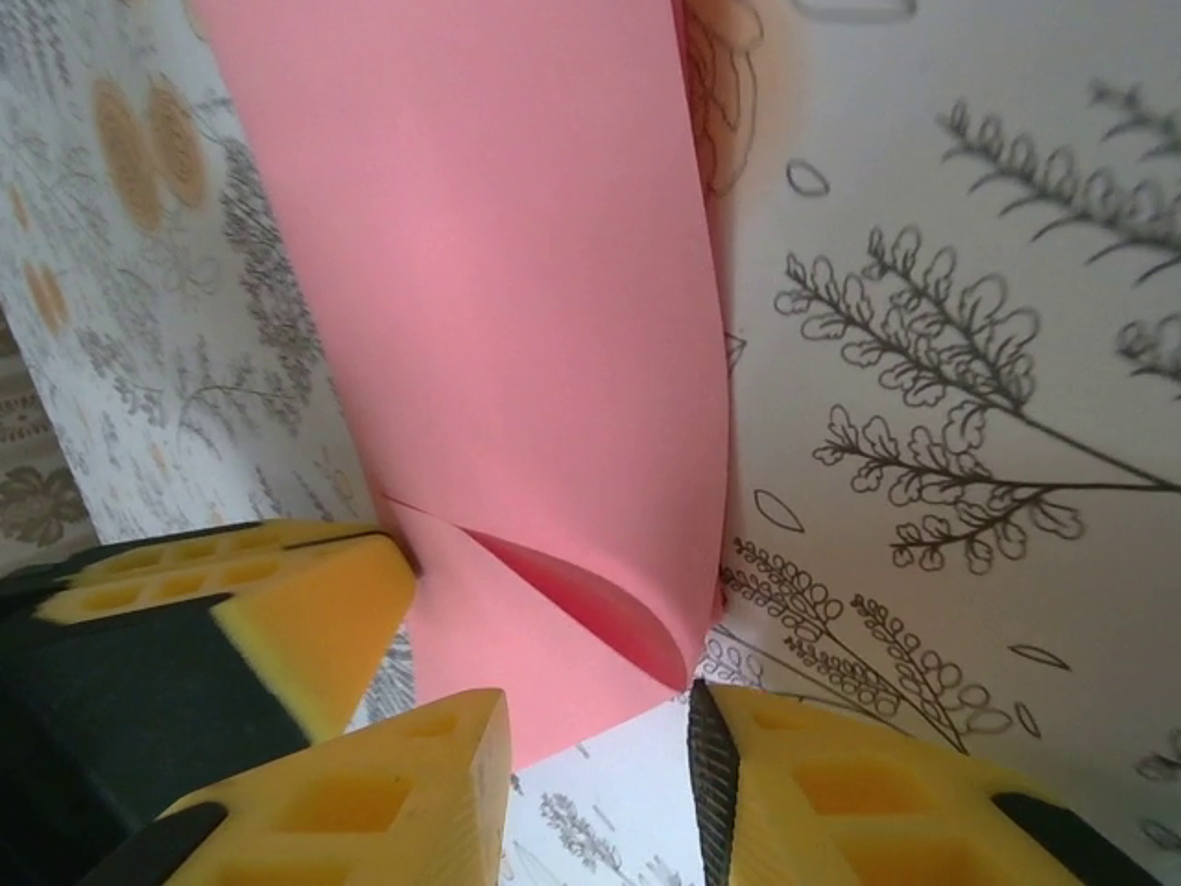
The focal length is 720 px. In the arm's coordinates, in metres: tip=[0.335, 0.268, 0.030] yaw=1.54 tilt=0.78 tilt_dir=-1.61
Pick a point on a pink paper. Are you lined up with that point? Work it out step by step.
Pink paper: at (560, 318)
Spot straight below the gripper: (678, 657)
Error right in the picture ~ -0.018 m
Error up in the picture ~ 0.046 m
Picture right, in the arm's axes = (cos(yaw), sin(yaw)) = (cos(1.54), sin(1.54)) = (0.031, 1.000)
Picture up, in the arm's axes = (-sin(yaw), cos(yaw)) = (-1.000, 0.031)
Move = error right * picture right + error up * picture up = -0.018 * (0.031, 1.000) + 0.046 * (-1.000, 0.031) = (-0.047, -0.017) m
Target = tip + move = (0.335, 0.268) + (-0.047, -0.017) = (0.288, 0.251) m
Distance to move = sqrt((-0.047)**2 + (-0.017)**2) = 0.050 m
Lined up (within 0.02 m)? 0.050 >= 0.02, so no
